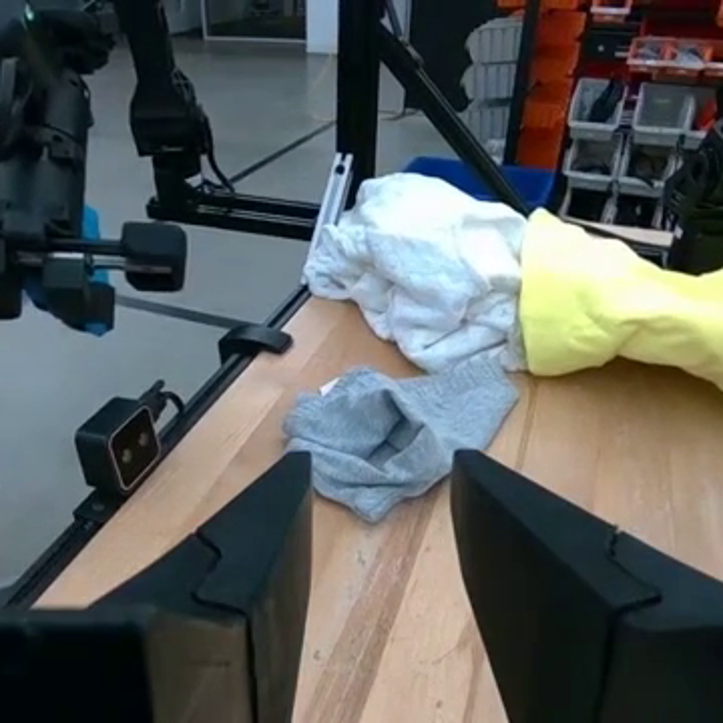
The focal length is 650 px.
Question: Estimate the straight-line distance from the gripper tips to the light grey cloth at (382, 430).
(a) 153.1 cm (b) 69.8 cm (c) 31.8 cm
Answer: (c) 31.8 cm

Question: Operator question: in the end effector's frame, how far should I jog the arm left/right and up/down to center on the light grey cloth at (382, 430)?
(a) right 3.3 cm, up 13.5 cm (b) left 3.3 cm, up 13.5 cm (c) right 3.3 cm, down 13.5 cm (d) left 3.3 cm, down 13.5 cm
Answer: (c) right 3.3 cm, down 13.5 cm

